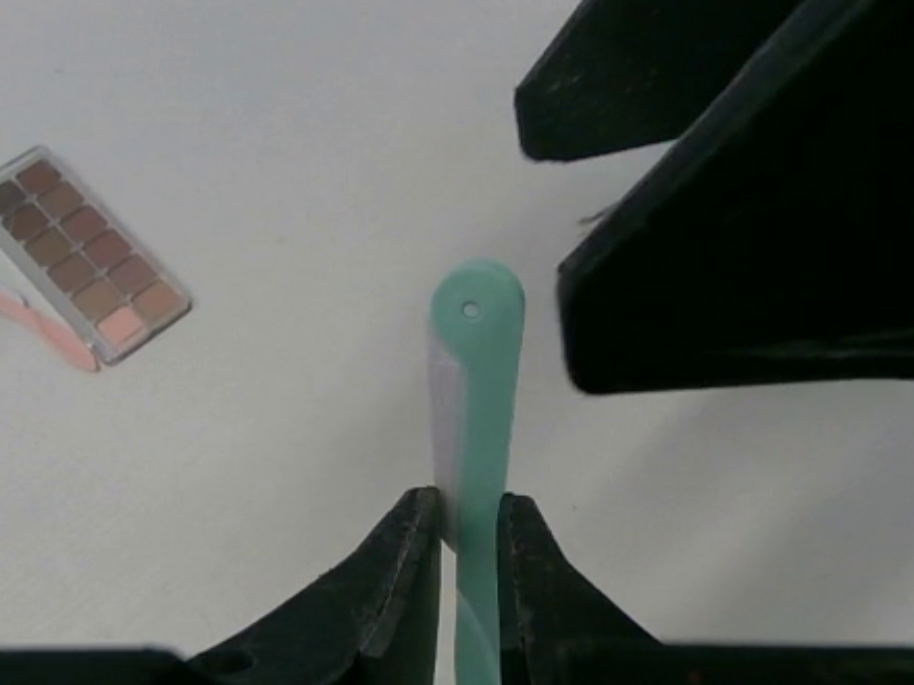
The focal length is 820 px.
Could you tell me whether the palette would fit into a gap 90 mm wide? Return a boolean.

True

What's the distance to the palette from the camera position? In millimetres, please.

About 406 mm.

